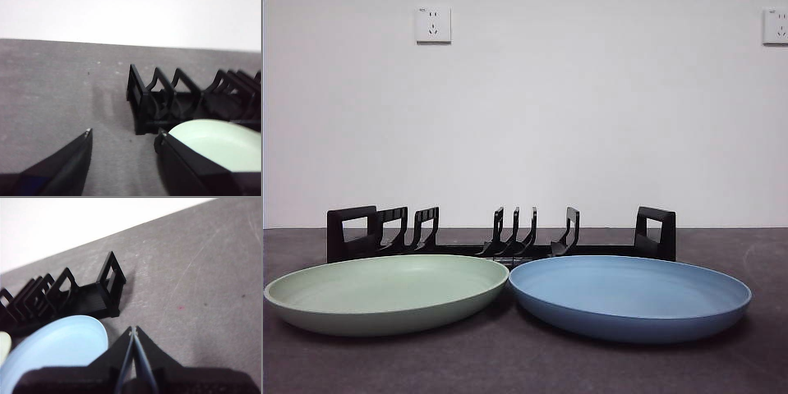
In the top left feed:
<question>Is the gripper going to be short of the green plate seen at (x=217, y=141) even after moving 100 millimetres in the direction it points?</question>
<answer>Yes</answer>
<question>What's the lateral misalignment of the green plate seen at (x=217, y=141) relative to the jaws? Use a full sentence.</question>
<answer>Lining my fingers up with the green plate seen at (x=217, y=141) takes a sideways move of 0.153 metres right.</answer>
